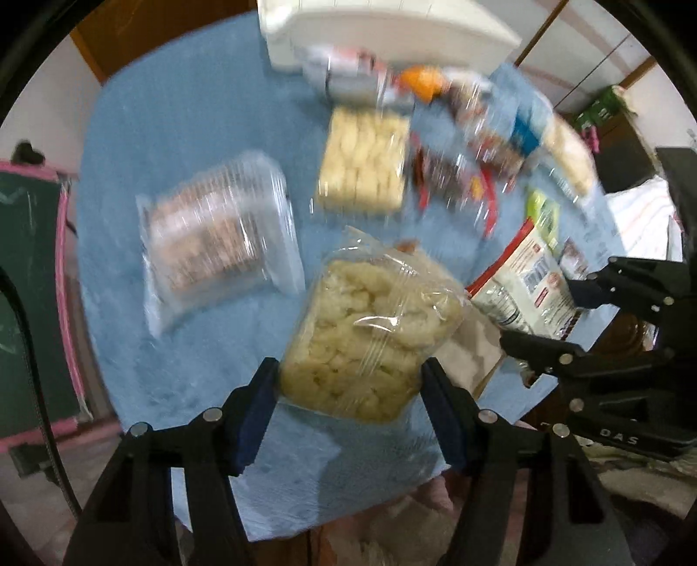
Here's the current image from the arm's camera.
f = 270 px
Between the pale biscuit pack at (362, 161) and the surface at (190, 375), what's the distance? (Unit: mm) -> 188 mm
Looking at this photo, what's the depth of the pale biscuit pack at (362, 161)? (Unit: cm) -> 16.1 cm
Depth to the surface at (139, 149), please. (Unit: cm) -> 17.2 cm
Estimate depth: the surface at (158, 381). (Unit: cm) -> 15.6 cm
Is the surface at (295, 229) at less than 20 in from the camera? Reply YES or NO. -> YES
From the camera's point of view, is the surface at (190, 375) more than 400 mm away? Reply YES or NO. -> NO
